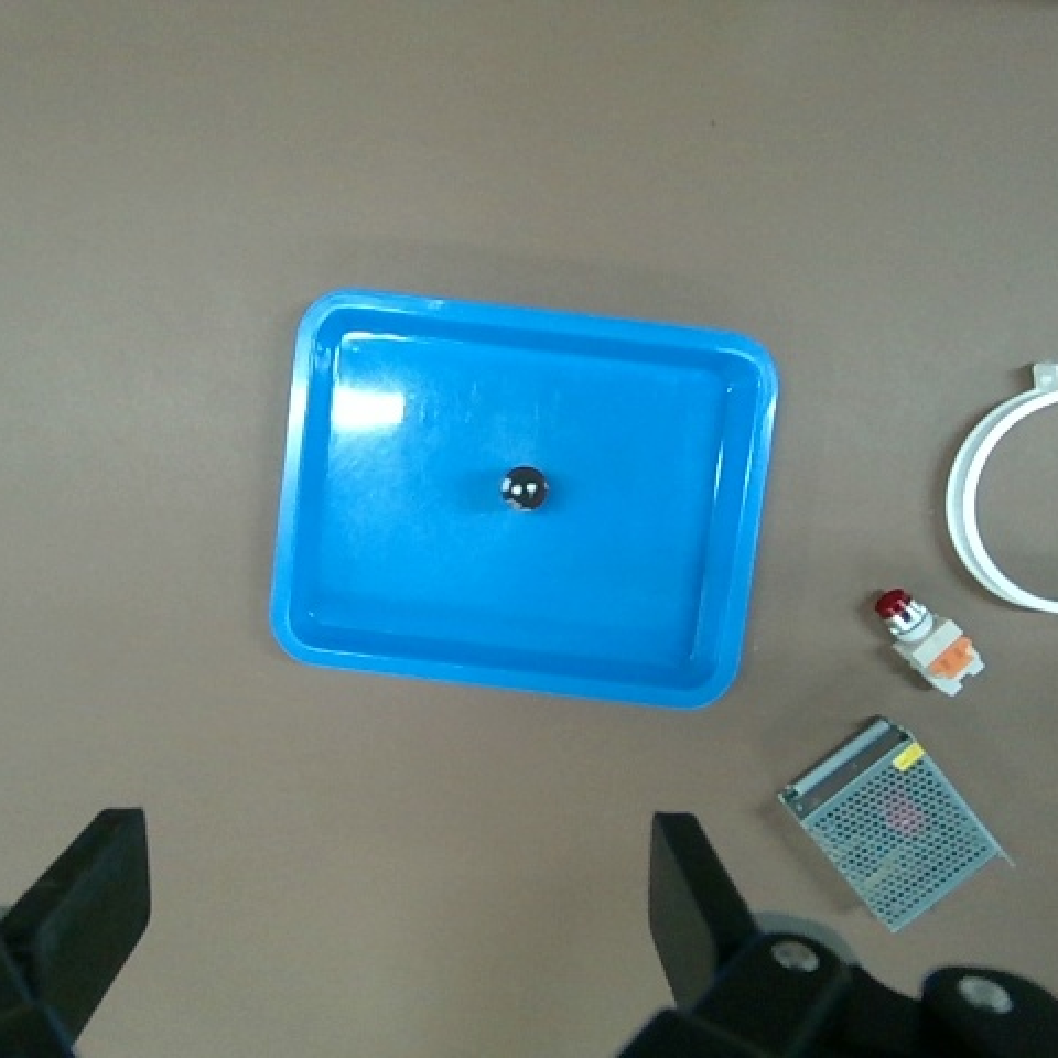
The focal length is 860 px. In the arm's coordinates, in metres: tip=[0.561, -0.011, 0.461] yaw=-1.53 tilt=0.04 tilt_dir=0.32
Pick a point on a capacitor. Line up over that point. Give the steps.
Capacitor: pixel (521, 488)
Spot straight below the gripper: (447, 593)
Offset right in the picture: about 0.052 m
Offset up in the picture: about 0.075 m
Picture right, in the arm's axes = (cos(yaw), sin(yaw)) = (cos(-1.53), sin(-1.53)) = (0.041, -0.999)
Picture up, in the arm's axes = (-sin(yaw), cos(yaw)) = (0.999, 0.041)
Move = offset right * picture right + offset up * picture up = 0.052 * (0.041, -0.999) + 0.075 * (0.999, 0.041) = (0.077, -0.049) m
Target = tip + move = (0.561, -0.011) + (0.077, -0.049) = (0.638, -0.060) m
Length of the move = sqrt(0.077^2 + (-0.049)^2) = 0.091 m
Already lined up (within 0.02 m)? 0.091 >= 0.02, so no
